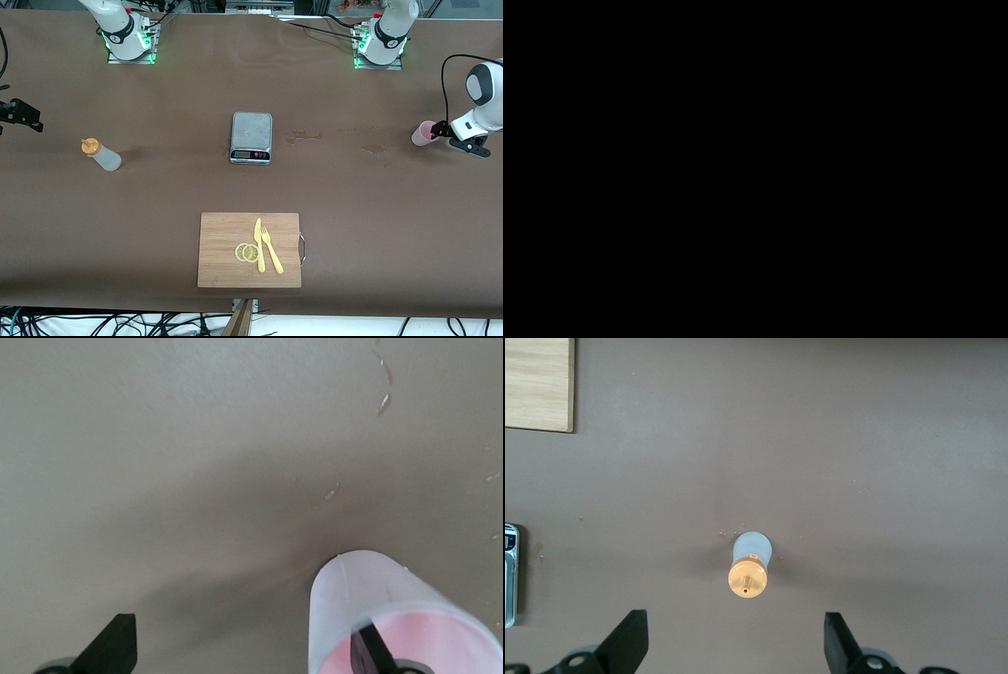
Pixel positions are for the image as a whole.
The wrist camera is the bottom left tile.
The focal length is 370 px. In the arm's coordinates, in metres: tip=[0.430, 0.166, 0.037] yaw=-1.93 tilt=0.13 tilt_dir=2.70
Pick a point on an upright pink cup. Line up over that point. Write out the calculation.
Upright pink cup: at (378, 605)
Going straight down, the gripper lands at: (251, 576)
Gap right in the image ≈ 0.056 m
Gap up in the image ≈ 0.017 m, after correcting for the viewing angle (in raw pixels, the point is below the landing spot)
Image right, in the arm's axes = (cos(yaw), sin(yaw)) = (cos(-1.93), sin(-1.93)) = (-0.352, -0.936)
Image up, in the arm's axes = (-sin(yaw), cos(yaw)) = (0.936, -0.352)
Move = gap right · image right + gap up · image up = 0.056 · (-0.352, -0.936) + 0.017 · (0.936, -0.352) = (-0.004, -0.058) m
Goal = tip + move = (0.430, 0.166) + (-0.004, -0.058) = (0.426, 0.108) m
Length of the move = √((-0.004)² + (-0.058)²) = 0.058 m
Lined up before the move (within 0.02 m)? 0.058 ≥ 0.02, so no
